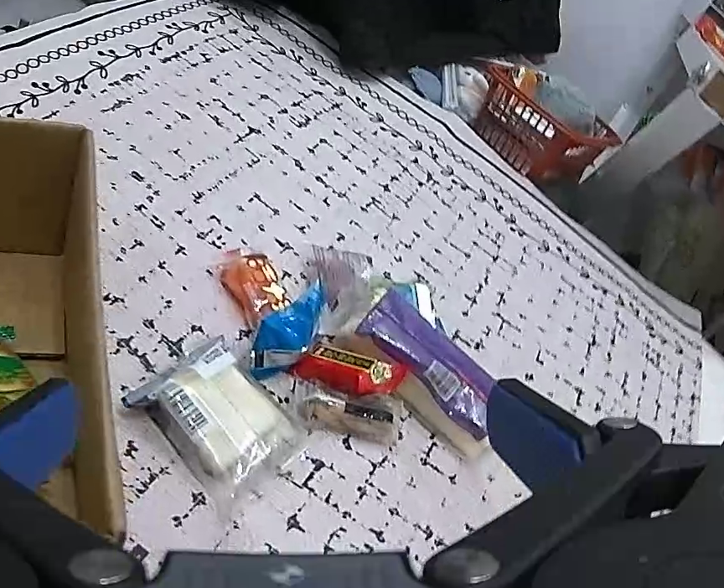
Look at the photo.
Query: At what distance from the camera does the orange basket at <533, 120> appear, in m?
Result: 0.607m.
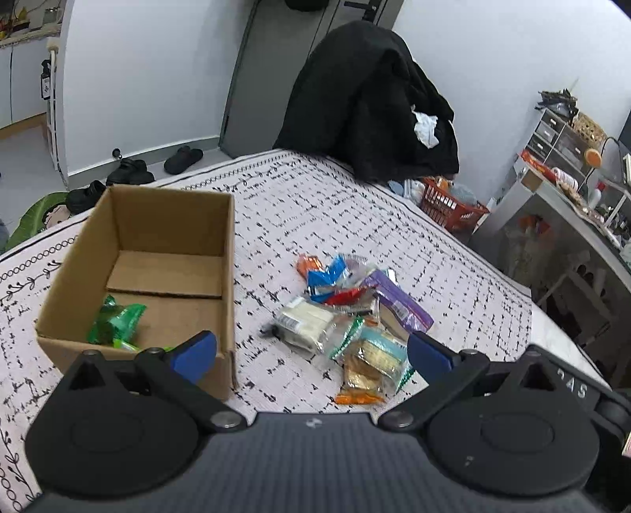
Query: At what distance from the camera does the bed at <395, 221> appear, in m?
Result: 0.530m.
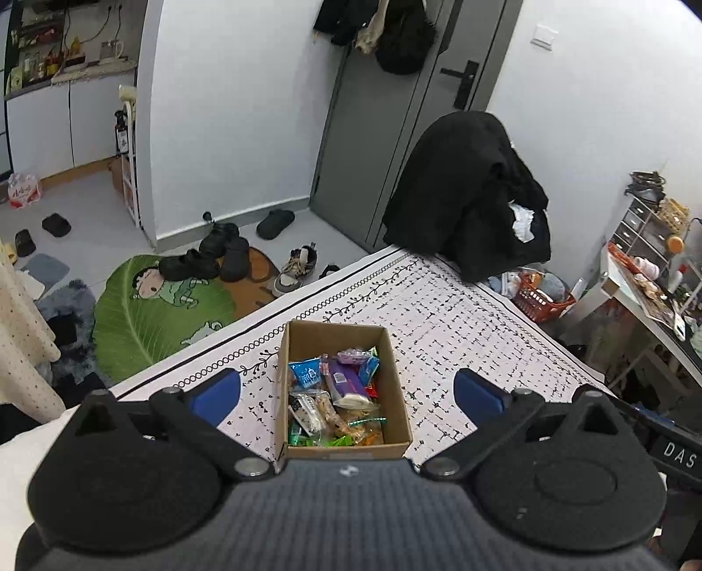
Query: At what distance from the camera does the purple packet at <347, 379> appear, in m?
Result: 0.442m.
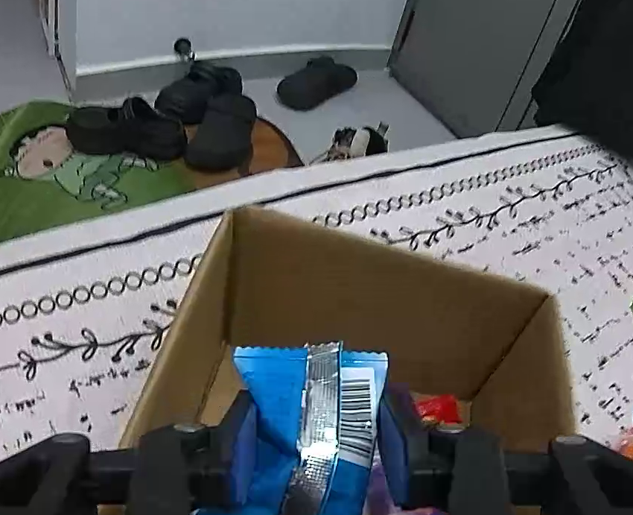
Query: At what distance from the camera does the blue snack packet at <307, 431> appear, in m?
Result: 0.130m.
